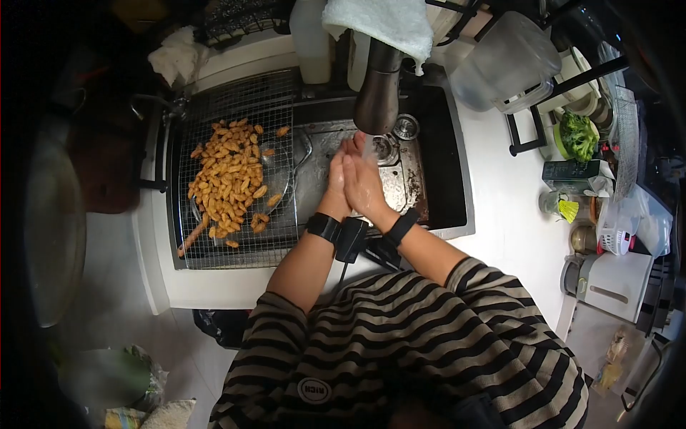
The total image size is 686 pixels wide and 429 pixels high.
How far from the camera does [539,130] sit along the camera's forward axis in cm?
35.0

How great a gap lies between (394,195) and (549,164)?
0.511 m

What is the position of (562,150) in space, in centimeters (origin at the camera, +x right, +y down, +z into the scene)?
(57.3, -21.5, 38.4)

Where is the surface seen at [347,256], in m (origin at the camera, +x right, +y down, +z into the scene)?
(-0.017, 0.043, 0.331)

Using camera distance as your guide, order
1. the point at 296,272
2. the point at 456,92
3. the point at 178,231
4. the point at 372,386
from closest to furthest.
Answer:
the point at 372,386, the point at 296,272, the point at 178,231, the point at 456,92

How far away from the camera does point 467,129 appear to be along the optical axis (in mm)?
446

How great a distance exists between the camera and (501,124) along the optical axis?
452mm

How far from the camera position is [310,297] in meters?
0.323

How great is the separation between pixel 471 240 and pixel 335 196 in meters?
0.337

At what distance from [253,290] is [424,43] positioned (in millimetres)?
483

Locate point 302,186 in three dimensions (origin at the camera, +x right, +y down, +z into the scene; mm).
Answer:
(-169, -124, 635)

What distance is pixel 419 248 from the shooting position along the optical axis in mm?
316

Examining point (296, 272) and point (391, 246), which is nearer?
point (296, 272)

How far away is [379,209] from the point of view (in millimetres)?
339

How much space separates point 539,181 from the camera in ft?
1.595

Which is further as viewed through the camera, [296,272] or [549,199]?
[549,199]

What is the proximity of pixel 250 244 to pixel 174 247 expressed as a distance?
22.7cm

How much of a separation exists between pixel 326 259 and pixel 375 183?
0.467 ft

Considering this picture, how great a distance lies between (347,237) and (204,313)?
547mm

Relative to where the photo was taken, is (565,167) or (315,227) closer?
(315,227)

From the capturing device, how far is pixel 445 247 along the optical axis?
1.028 feet

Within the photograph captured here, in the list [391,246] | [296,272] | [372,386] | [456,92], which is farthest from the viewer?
[456,92]

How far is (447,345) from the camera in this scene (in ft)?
0.662
